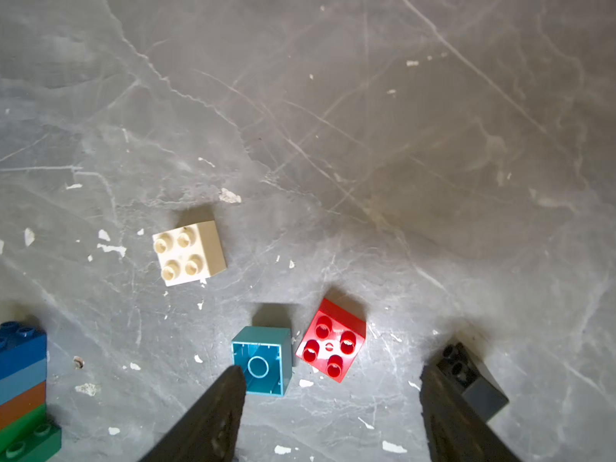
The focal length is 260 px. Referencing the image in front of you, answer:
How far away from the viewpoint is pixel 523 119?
5.37 inches

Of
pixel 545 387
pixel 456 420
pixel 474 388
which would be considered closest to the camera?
pixel 456 420

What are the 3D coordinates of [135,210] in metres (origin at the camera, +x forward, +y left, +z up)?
(0.195, 0.122, 0.014)

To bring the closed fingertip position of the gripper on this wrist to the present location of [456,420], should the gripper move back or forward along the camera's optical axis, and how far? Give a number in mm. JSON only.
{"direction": "back", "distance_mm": 29}

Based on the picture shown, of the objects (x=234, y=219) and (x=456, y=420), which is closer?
(x=456, y=420)

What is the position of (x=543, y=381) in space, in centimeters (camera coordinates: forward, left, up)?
(14.7, -14.3, -8.6)

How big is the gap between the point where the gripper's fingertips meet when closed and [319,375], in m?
0.09

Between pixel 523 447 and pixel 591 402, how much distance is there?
48 millimetres

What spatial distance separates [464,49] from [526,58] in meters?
0.03

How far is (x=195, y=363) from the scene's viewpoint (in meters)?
0.20

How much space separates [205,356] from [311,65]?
0.20 meters

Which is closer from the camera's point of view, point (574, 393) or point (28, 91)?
point (574, 393)

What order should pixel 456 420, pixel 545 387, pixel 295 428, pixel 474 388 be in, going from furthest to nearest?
pixel 295 428, pixel 545 387, pixel 474 388, pixel 456 420

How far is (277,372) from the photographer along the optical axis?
0.17 metres

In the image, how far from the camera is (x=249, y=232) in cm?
17.8

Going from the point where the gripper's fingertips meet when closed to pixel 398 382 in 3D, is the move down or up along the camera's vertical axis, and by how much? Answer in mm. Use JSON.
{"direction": "down", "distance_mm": 42}

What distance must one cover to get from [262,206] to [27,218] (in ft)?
0.62

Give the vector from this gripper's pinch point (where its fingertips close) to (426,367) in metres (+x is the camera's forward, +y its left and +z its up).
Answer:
(-0.004, -0.035, 0.005)

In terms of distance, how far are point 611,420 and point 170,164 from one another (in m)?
0.32

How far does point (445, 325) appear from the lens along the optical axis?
156 mm

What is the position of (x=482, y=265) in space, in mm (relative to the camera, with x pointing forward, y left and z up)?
(148, -105, -19)

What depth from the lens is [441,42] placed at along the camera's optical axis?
0.14 metres

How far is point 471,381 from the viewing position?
0.13 m

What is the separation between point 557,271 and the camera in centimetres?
14.0

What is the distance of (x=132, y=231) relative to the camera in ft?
0.65

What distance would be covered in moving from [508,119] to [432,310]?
0.366 feet
